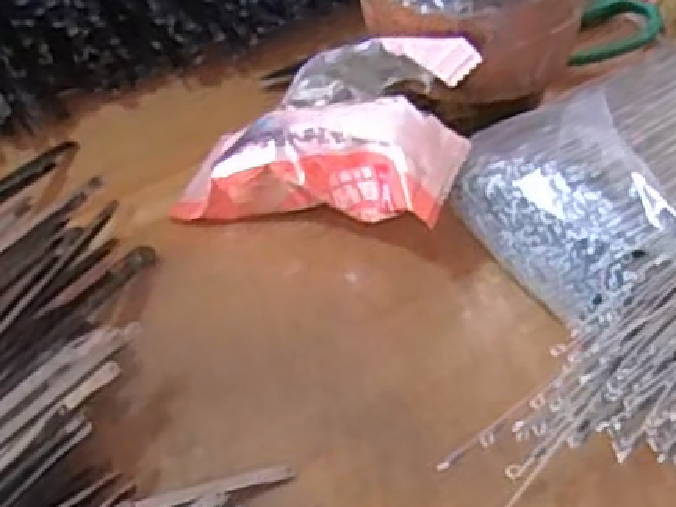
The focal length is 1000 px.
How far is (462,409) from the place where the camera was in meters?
0.340

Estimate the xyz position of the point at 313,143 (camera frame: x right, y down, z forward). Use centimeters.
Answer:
(-0.9, -4.1, 37.2)

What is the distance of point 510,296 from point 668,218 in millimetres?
85

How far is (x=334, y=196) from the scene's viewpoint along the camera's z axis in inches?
15.03

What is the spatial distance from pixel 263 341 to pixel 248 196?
0.062m

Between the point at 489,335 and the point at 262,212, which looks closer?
the point at 489,335

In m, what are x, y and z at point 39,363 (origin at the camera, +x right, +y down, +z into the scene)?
(-0.093, 0.035, 0.313)

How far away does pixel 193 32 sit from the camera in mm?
446

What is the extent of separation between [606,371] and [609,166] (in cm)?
6.9

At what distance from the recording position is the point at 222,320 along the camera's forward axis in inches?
14.62

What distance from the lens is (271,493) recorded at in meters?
0.319

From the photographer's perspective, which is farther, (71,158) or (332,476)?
(71,158)

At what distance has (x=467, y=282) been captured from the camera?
1.241ft

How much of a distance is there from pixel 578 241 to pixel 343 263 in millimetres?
101

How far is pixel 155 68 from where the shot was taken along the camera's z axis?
467 millimetres

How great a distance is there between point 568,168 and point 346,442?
4.54 inches

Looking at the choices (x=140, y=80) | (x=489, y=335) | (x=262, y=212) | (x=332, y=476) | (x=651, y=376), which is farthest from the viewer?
(x=140, y=80)

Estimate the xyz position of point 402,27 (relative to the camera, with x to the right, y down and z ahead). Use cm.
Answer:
(2.4, -8.4, 37.1)

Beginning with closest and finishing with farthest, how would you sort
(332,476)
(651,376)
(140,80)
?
1. (651,376)
2. (332,476)
3. (140,80)

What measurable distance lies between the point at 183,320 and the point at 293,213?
0.063 meters

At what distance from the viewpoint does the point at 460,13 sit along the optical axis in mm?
356

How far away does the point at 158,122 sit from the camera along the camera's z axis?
45.0 cm

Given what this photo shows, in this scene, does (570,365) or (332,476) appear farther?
(332,476)
